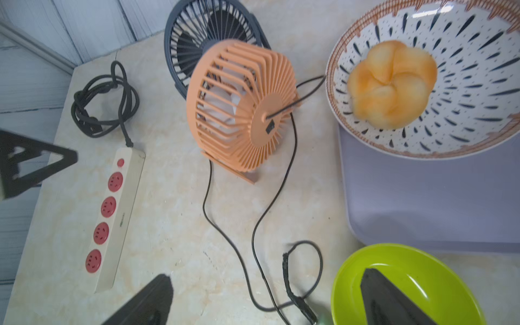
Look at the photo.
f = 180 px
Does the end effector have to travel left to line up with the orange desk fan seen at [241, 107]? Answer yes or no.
yes
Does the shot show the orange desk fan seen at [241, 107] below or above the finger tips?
above
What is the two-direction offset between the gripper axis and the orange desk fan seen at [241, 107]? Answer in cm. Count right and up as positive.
(-1.6, 6.5)
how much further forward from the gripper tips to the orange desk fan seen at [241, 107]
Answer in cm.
10.7
